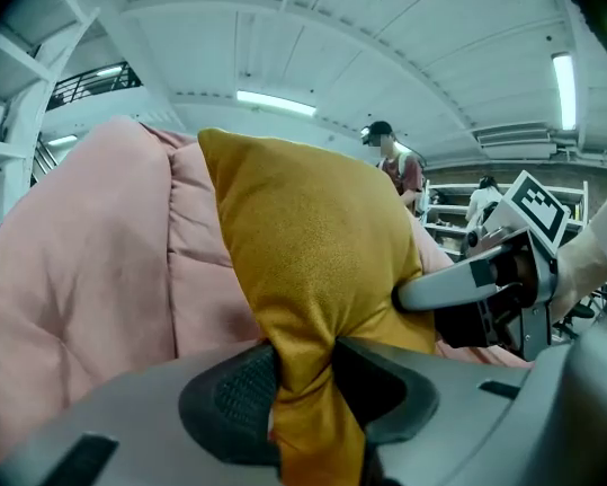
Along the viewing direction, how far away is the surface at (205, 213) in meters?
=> 0.21 meters
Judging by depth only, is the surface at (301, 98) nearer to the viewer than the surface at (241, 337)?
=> No
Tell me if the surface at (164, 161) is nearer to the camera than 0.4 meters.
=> Yes
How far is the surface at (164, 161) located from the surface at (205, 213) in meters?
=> 0.11 meters
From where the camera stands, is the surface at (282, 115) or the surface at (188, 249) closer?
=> The surface at (188, 249)
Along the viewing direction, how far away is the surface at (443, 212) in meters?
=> 3.23 meters
